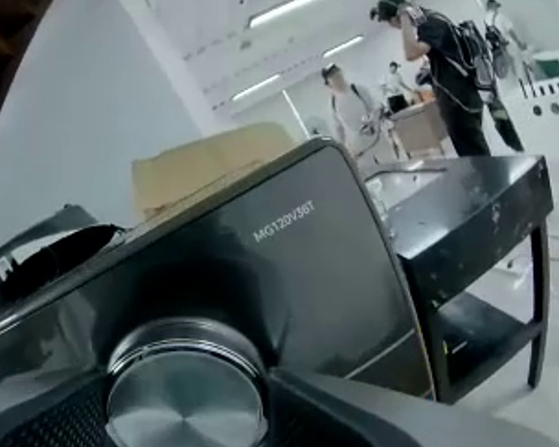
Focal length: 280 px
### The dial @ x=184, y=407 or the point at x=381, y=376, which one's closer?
Going with the dial @ x=184, y=407.

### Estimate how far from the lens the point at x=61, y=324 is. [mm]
Roughly 90 millimeters from the viewpoint.

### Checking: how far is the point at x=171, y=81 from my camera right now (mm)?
Around 1357 millimeters.

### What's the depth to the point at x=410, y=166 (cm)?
Approximately 119.2 centimeters.

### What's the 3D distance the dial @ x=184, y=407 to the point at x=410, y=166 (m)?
Roughly 1.295 meters in a straight line.

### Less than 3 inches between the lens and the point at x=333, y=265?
No

